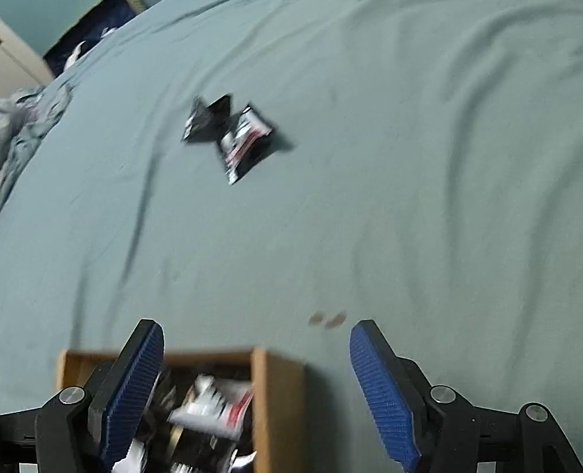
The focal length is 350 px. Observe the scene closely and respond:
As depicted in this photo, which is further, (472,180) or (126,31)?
(126,31)

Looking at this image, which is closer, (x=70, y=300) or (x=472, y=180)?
(x=472, y=180)

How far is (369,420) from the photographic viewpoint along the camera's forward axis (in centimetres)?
20.2

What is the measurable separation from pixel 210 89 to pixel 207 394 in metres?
0.37

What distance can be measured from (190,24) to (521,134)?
600mm

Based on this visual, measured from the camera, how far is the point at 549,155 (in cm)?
22.4

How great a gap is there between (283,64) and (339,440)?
1.274 feet

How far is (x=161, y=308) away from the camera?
29.9 centimetres

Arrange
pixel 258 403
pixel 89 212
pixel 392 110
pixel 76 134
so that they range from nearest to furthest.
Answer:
pixel 258 403, pixel 392 110, pixel 89 212, pixel 76 134

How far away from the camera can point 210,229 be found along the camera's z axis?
31.8 centimetres

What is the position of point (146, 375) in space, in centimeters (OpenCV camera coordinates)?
(-4.1, 4.0, 9.0)

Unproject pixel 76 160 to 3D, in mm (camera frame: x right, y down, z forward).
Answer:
(-356, -127, 503)

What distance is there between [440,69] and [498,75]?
0.06m

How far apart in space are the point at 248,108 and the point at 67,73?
0.90 meters

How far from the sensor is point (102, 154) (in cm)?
46.9

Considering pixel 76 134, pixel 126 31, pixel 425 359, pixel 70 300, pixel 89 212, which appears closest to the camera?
pixel 425 359

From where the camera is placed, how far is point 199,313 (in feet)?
0.93

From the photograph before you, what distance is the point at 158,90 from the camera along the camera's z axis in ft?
1.59

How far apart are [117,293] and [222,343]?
5.51 inches

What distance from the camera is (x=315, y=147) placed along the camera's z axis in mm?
315

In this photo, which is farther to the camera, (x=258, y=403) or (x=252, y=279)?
(x=252, y=279)

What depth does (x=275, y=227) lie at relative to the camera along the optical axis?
0.29 m

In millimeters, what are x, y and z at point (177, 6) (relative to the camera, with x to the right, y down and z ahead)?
(-252, -537, 666)
